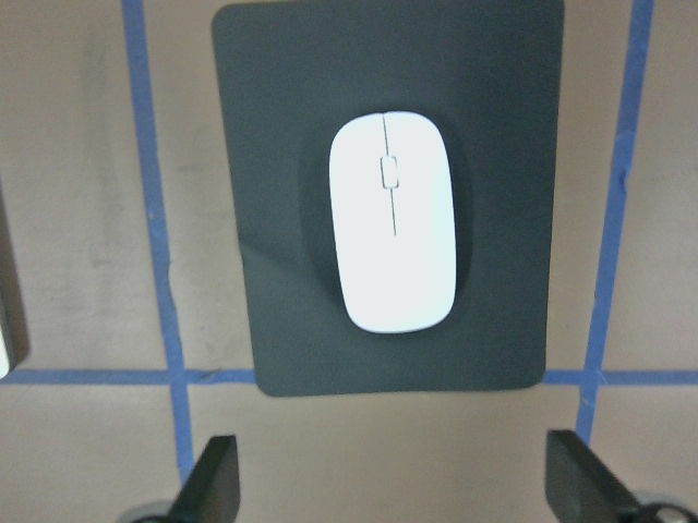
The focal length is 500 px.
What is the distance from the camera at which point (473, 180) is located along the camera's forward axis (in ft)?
0.85

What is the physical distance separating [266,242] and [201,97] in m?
0.08

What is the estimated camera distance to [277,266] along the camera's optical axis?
0.27 meters

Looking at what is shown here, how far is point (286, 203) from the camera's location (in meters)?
0.26

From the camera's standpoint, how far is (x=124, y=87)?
0.810ft

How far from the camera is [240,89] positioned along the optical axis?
9.71 inches

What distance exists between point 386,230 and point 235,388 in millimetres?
134

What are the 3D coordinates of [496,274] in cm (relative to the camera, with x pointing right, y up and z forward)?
(7.6, -0.9, 27.3)

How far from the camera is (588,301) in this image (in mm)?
277

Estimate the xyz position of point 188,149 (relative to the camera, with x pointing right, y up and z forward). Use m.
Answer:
(-0.085, 0.055, 0.255)

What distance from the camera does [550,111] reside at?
0.817 ft

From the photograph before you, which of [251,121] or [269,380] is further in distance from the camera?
[269,380]

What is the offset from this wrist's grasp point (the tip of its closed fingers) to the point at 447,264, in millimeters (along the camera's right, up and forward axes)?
(34, 57, 87)

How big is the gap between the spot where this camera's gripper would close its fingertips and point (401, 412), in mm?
143

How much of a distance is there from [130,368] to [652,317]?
29.7 centimetres

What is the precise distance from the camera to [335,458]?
30.7cm

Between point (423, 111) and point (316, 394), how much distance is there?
0.553 ft

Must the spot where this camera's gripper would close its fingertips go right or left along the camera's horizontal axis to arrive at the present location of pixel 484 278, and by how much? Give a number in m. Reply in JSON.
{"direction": "right", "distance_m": 0.059}

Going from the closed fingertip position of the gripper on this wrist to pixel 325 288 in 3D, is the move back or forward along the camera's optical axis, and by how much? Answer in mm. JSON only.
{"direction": "forward", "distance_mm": 116}

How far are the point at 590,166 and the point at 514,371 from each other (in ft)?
0.39

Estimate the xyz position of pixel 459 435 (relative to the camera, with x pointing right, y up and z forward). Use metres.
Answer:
(0.062, -0.106, 0.302)

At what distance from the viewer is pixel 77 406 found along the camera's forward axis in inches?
11.71

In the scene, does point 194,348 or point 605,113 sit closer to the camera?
point 605,113

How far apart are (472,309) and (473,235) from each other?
1.66 inches

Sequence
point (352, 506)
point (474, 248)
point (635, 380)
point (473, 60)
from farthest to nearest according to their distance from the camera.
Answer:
point (352, 506) → point (635, 380) → point (474, 248) → point (473, 60)

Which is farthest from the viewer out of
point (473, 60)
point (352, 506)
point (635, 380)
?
point (352, 506)
